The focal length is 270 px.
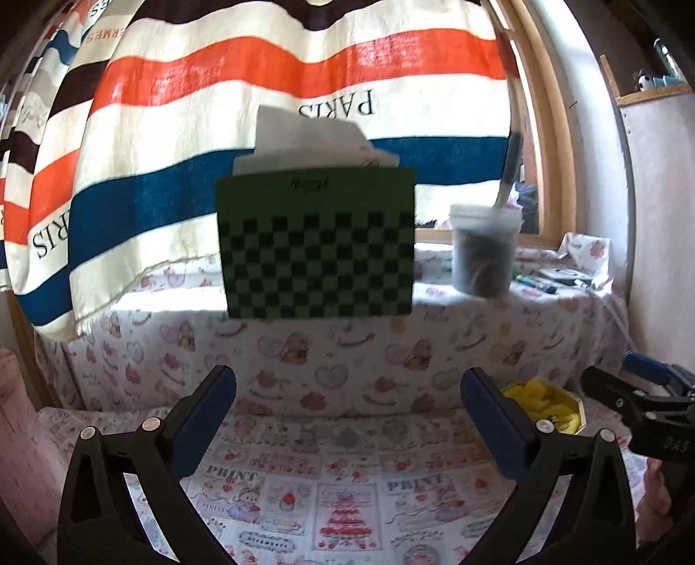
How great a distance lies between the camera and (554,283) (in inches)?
11.68

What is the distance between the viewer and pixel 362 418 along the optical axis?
0.294 m

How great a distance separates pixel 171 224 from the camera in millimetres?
231

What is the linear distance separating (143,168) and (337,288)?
0.794 ft

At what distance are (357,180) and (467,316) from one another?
0.180 meters

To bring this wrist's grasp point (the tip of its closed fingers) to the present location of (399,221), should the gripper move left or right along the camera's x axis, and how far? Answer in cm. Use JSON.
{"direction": "right", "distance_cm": 4.5}

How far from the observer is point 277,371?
0.277 metres

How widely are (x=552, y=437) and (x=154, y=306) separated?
371mm

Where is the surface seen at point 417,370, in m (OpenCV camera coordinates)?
(0.080, 0.088, 0.279)

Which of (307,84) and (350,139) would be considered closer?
(350,139)

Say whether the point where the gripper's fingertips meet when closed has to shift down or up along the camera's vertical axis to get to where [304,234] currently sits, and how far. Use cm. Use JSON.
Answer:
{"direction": "up", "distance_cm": 8.0}

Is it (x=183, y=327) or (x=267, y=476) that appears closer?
(x=267, y=476)

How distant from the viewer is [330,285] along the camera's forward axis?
0.755 feet

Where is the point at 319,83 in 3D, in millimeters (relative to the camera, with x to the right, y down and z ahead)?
(-37, -292, 293)

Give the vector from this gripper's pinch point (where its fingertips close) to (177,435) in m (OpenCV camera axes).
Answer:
(-0.049, 0.008, -0.072)

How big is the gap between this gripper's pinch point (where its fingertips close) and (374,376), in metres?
0.167

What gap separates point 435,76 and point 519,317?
29.7cm

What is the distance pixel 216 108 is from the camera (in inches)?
7.87

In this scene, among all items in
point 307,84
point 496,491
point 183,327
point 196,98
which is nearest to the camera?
point 496,491

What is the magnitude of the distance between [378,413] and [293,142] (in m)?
0.322

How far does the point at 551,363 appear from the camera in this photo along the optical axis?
284 millimetres

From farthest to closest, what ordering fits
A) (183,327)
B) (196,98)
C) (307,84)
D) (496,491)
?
(307,84) → (183,327) → (196,98) → (496,491)

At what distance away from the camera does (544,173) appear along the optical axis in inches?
14.76

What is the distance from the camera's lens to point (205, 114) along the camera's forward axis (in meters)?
0.198

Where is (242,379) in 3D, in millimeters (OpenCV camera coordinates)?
(-119, 102, 279)

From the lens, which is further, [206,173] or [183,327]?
[183,327]

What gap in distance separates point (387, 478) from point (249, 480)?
0.428 feet
